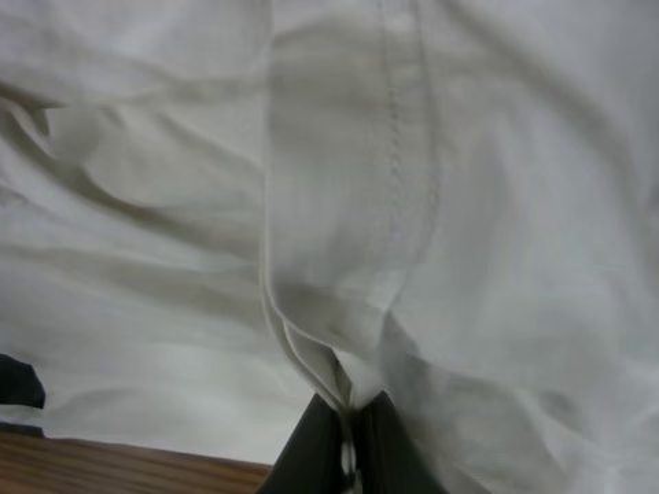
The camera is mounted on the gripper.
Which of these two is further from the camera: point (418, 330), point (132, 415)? Point (132, 415).
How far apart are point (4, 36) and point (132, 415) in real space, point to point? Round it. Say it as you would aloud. Fourteen centimetres.
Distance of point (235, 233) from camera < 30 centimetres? Yes.
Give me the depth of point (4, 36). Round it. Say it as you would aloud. Fourteen centimetres.
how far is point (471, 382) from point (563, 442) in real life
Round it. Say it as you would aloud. Five centimetres.
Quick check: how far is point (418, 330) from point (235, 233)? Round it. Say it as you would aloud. Seven centimetres.
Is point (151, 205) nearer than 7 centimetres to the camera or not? No.
